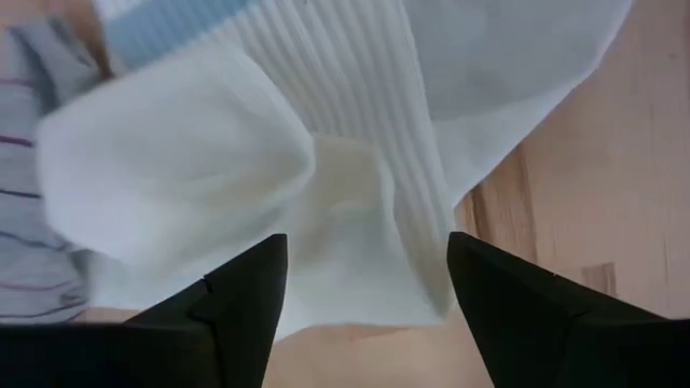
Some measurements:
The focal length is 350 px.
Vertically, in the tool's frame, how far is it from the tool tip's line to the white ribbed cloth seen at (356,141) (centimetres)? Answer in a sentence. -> The vertical component of the white ribbed cloth seen at (356,141)'s offset from the gripper axis, in the wrist image, is 3 centimetres up.
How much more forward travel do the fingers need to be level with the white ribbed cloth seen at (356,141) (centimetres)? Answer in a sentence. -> The forward offset of the white ribbed cloth seen at (356,141) from the gripper's fingertips along the approach axis is 3 centimetres.
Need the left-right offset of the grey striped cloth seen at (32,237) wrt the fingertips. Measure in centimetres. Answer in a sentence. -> To be in line with the grey striped cloth seen at (32,237), the fingertips should slide 15 centimetres to the left.
